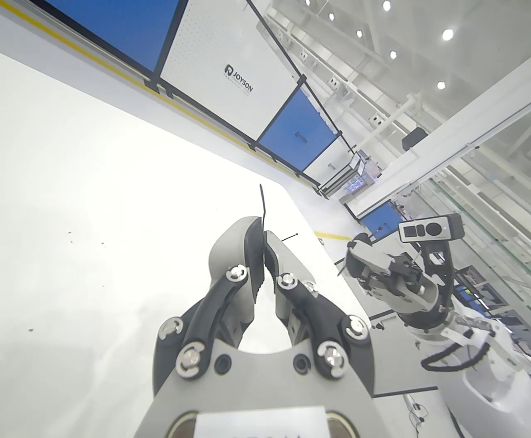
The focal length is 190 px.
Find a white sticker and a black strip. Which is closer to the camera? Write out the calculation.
White sticker: pixel (290, 422), depth ≈ 4.5 cm
Black strip: pixel (301, 81), depth ≈ 211.4 cm
Compare the depths: 4.5 < 211.4
Answer: white sticker
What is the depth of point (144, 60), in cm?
161.3
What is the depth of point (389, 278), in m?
0.22
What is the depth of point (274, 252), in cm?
10.6
